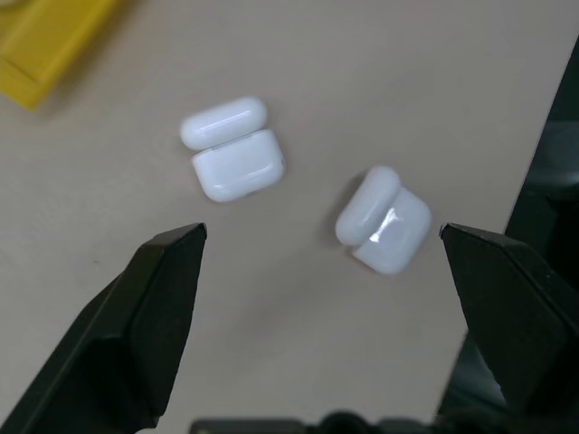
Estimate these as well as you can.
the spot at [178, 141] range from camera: 20.5 cm
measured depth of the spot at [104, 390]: 6.1 cm
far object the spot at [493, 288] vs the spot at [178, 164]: the spot at [178, 164]
